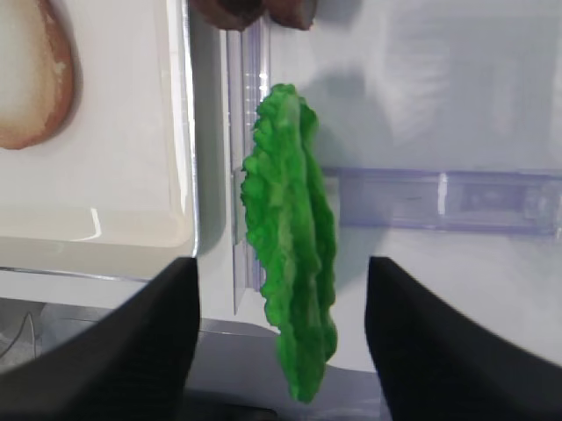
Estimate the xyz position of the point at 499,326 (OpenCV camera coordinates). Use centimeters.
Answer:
(12.3, 7.4, 24.6)

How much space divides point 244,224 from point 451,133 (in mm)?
124

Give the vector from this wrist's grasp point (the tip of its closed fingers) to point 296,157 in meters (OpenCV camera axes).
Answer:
(0.005, -0.039, 0.029)

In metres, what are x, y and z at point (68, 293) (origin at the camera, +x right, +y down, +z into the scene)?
(-0.145, 0.065, 0.292)

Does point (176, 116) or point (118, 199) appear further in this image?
point (118, 199)

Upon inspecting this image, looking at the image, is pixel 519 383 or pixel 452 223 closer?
pixel 519 383

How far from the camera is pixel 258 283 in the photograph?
0.265 metres

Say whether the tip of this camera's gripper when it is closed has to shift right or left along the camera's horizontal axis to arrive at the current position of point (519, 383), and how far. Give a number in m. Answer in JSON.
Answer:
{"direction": "right", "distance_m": 0.033}

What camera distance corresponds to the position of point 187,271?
0.108 m

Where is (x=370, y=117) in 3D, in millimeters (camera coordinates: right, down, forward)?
(45, -42, 224)

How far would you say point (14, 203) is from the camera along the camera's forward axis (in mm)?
274

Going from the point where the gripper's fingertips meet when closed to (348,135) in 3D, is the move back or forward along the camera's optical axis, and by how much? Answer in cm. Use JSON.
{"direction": "forward", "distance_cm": 10.6}

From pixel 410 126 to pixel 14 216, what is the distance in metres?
0.249

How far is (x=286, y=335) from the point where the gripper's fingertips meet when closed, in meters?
0.042

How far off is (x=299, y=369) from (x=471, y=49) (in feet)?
0.545

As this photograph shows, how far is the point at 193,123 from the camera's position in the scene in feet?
0.741

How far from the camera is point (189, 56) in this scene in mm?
208

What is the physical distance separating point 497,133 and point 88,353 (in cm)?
20.9

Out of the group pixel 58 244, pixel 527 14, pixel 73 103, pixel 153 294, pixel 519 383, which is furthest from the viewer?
pixel 58 244

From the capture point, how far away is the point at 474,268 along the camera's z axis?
23.8 cm

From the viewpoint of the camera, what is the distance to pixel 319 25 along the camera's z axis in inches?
8.49

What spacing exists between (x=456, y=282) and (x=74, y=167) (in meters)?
0.233

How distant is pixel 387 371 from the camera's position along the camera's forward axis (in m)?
0.091

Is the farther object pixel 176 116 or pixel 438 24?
pixel 176 116

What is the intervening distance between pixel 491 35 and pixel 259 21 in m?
0.112

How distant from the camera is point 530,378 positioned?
0.205ft

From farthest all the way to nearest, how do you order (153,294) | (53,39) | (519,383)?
(53,39), (153,294), (519,383)
